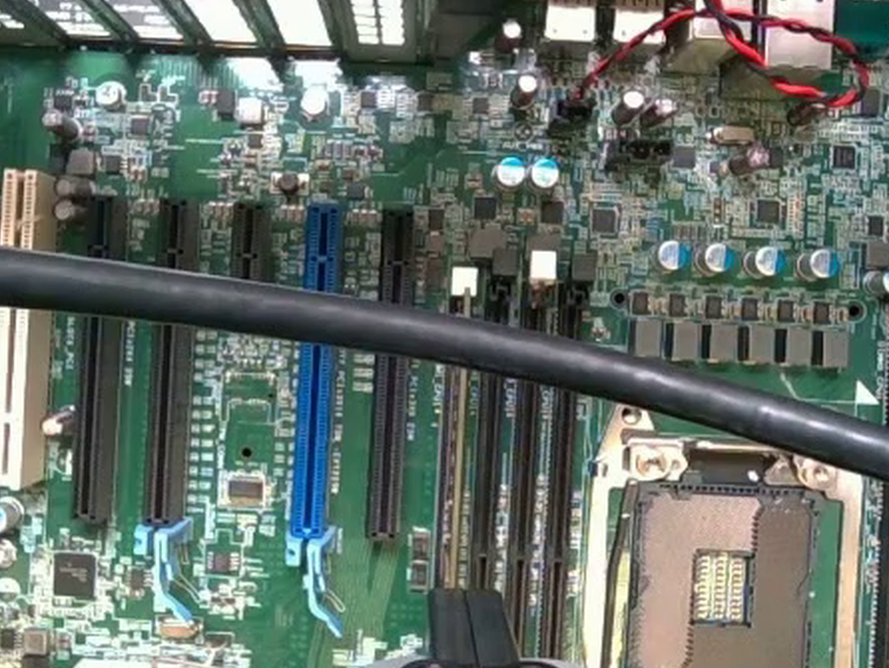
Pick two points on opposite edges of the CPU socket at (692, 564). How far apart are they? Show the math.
True span ≈ 7.8 cm
Edges: (585, 551), (858, 586)
Apparent span = √((858 − 585)² + (586 − 551)²) = 275 px
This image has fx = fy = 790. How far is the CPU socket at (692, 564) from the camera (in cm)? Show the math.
Depth = focal length × true span ÷ apparent span = 790 × 7.8 ÷ 275 = 22.4 cm
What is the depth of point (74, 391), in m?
0.222
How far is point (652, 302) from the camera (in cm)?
22.1
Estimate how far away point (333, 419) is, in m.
0.223
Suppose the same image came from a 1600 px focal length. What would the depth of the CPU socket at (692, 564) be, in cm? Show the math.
Depth = focal length × true span ÷ apparent span = 1600 × 7.8 ÷ 275 = 45.4 cm
